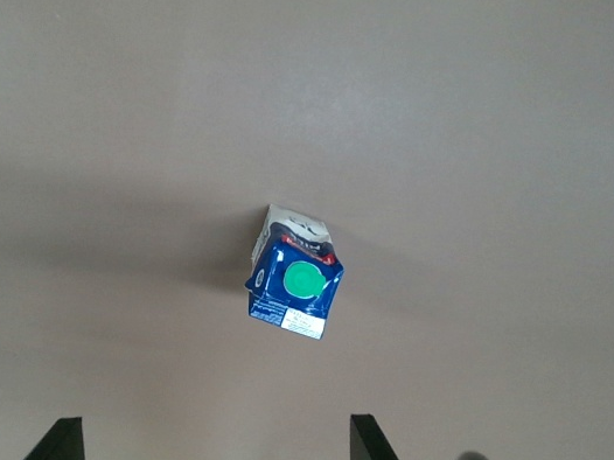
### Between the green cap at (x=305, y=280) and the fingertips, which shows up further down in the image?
The fingertips.

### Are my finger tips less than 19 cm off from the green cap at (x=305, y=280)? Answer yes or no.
No.

